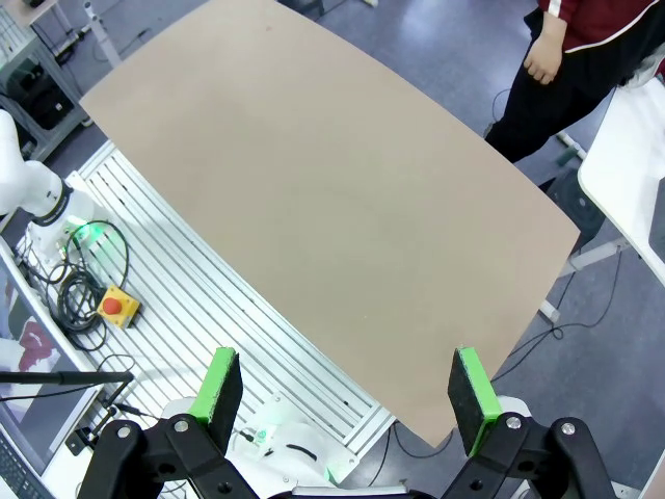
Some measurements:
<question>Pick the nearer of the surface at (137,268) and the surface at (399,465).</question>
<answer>Should be the surface at (137,268).</answer>
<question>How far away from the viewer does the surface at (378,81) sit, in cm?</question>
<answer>It's 83.3 centimetres away.</answer>
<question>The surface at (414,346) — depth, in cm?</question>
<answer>68.5 centimetres.</answer>
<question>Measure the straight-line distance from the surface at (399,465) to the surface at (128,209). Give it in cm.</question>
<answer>It comes to 143.4 centimetres.</answer>
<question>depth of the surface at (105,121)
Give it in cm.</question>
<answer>Close to 77.7 centimetres.</answer>
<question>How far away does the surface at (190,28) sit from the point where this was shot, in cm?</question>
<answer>The depth is 86.2 centimetres.</answer>
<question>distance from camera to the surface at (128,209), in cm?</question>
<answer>Estimated at 86.8 centimetres.</answer>
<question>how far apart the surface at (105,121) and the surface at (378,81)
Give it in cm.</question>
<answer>I'd say 68.6 centimetres.</answer>
